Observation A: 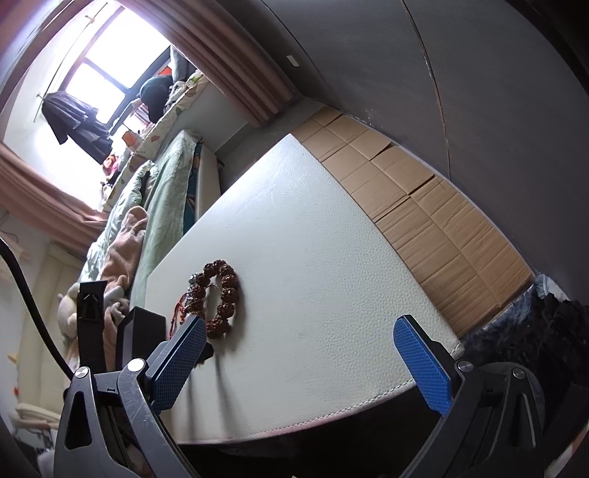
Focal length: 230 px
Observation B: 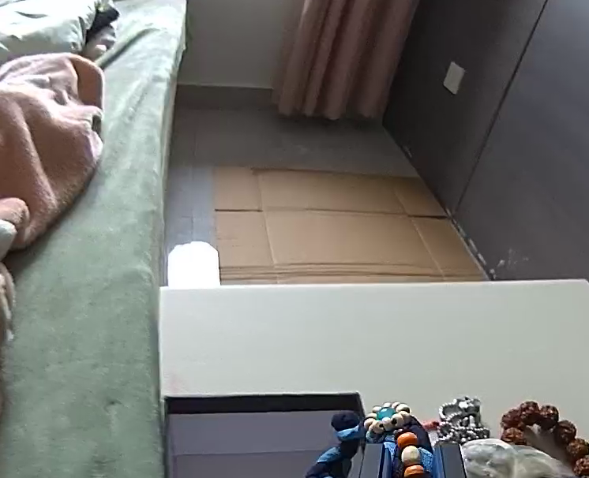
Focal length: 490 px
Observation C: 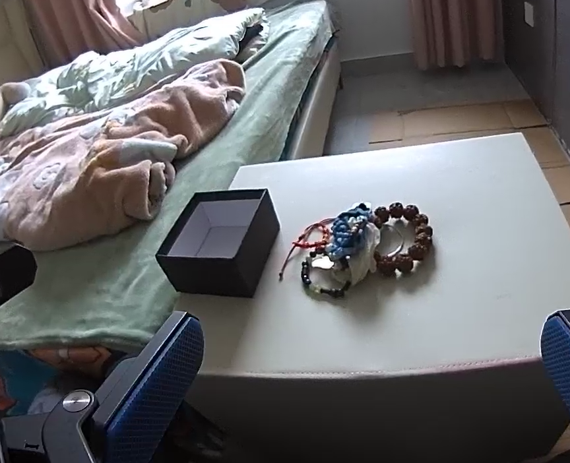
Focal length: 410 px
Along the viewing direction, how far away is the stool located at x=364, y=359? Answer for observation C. It's about 33.3 centimetres away.
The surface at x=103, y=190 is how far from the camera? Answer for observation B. Maybe 47.7 centimetres.
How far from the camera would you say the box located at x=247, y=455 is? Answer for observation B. Its depth is about 26.2 centimetres.
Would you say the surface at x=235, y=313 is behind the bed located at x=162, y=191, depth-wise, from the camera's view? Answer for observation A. No
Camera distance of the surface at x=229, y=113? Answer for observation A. I'd estimate 145.5 centimetres.
